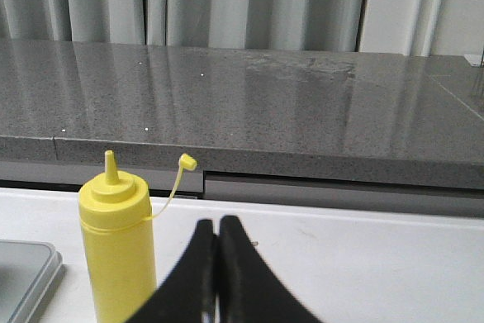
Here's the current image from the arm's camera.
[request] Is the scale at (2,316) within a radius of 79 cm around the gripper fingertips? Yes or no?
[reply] Yes.
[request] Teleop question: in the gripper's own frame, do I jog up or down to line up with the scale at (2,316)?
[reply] Down.
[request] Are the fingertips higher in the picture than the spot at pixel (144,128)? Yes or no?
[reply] No.
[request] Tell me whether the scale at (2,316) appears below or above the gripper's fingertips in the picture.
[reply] Below.
